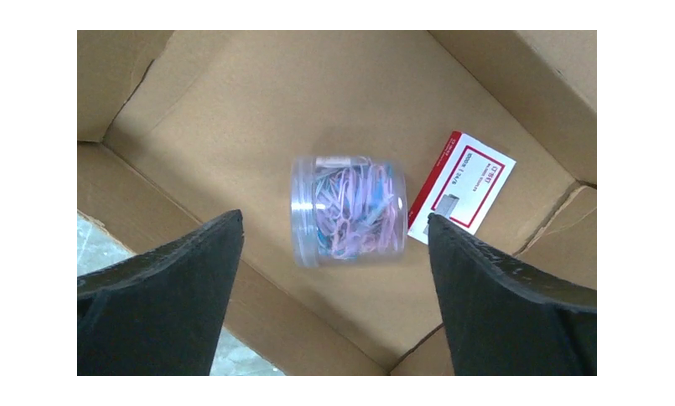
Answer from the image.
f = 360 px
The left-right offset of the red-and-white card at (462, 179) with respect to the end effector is 2.8 in right.
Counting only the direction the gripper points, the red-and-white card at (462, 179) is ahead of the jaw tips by 2.0 in.
